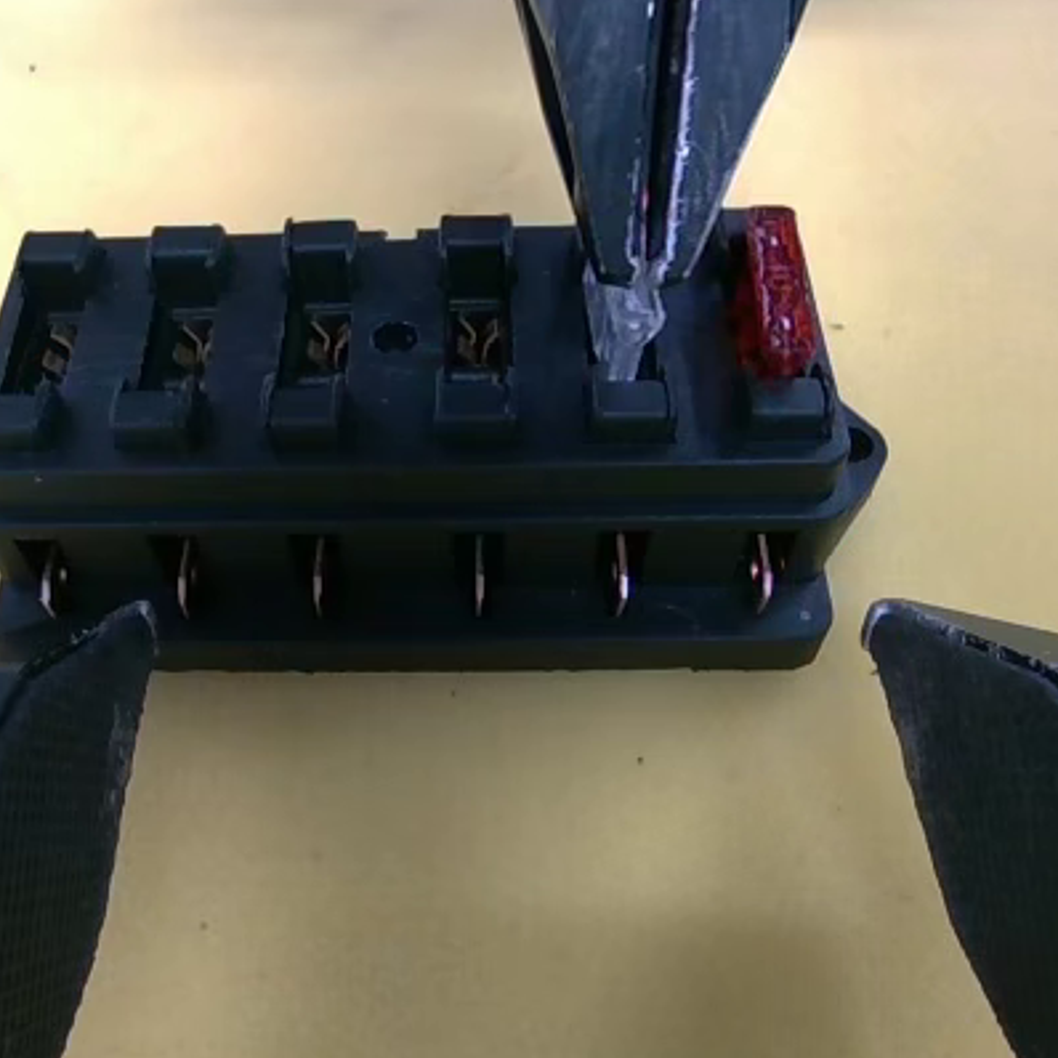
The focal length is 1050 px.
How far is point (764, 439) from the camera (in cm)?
10.1
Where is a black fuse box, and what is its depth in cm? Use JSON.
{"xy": [349, 447], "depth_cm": 10.5}
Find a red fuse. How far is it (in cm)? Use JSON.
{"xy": [774, 304], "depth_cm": 10.3}
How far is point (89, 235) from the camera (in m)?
0.119
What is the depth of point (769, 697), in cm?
11.6
